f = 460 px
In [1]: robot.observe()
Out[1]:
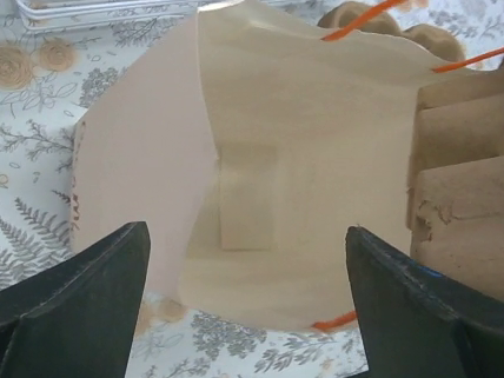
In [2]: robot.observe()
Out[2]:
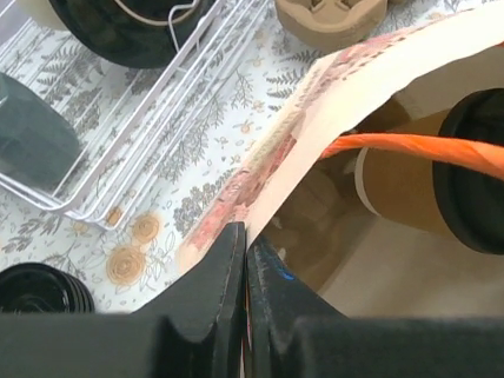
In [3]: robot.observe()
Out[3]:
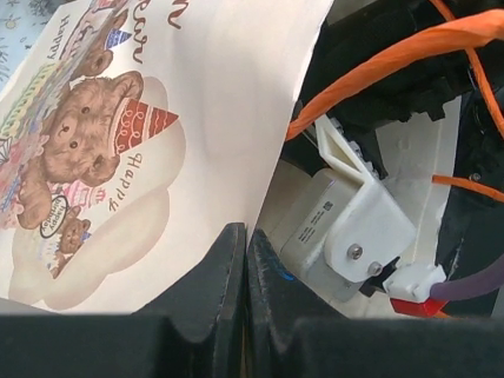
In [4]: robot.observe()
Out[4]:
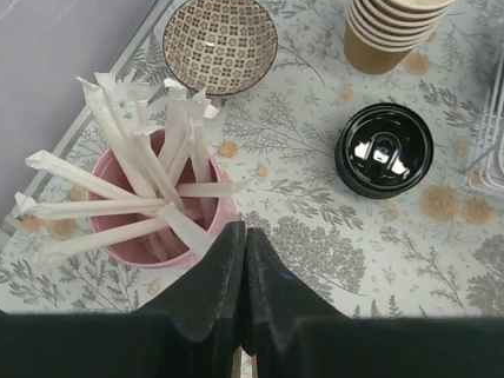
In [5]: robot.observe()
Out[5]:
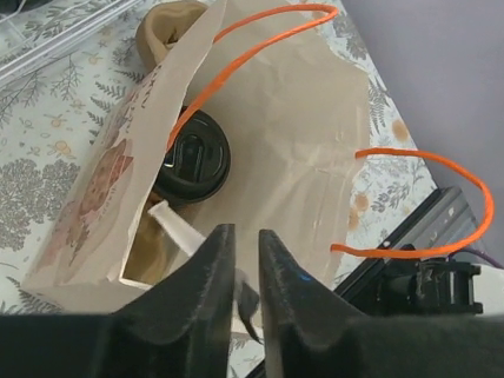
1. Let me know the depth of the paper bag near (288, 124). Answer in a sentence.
The paper bag near (288, 124) lies at roughly 15.2 inches from the camera.
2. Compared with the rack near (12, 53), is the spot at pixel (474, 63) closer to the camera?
no
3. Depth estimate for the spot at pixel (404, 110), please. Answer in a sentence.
In this image, the depth of the spot at pixel (404, 110) is roughly 33.3 inches.
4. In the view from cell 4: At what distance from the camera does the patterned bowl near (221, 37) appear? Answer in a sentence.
The distance from the camera to the patterned bowl near (221, 37) comes out to 19.2 inches.
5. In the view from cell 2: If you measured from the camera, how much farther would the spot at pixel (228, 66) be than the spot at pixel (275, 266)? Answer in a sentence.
The depth gap between the spot at pixel (275, 266) and the farther spot at pixel (228, 66) is 16.9 inches.
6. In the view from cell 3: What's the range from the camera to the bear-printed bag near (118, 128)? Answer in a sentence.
From where the picture was taken, the bear-printed bag near (118, 128) is about 7.4 inches away.
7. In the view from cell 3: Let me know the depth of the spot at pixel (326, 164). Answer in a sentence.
The distance from the camera to the spot at pixel (326, 164) comes out to 7.7 inches.
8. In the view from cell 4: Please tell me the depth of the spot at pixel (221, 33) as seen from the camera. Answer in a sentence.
Measured from the camera, the spot at pixel (221, 33) is 19.3 inches away.
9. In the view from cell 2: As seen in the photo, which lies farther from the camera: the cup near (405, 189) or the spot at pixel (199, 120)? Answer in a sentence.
Comparing the cup near (405, 189) with the spot at pixel (199, 120), the object at greater depth is the spot at pixel (199, 120).
